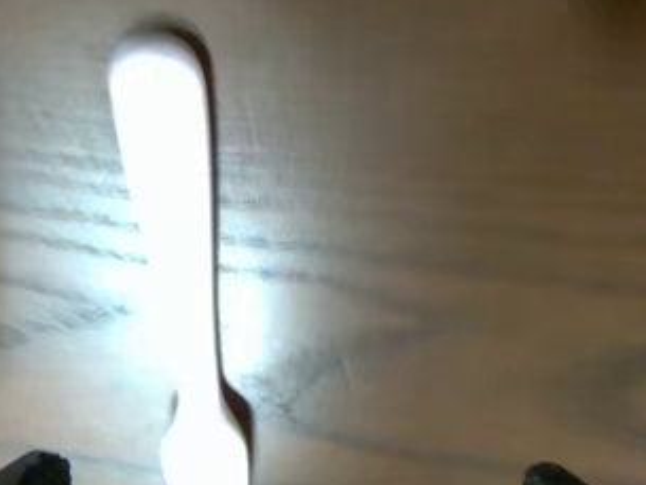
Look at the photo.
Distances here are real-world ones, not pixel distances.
Q1. Calculate the distance from the point at column 119, row 284 to the point at column 522, row 265.
A1. Roughly 4.3 inches.

Q2. What's the depth to the point at column 219, row 92?
A2. The point at column 219, row 92 sits about 6.5 inches away.

Q3. what is distance of the point at column 522, row 265 to the camera
A3. About 7.4 inches.

Q4. I need the actual distance from the point at column 640, row 388 to the point at column 92, row 407, not the on-screen one.
A4. Around 6.5 inches, point to point.

Q5. distance the point at column 219, row 92 and the point at column 547, row 342
A5. Around 4.5 inches, point to point.

Q6. Depth to the point at column 119, row 284, please.
A6. Maybe 7.4 inches.

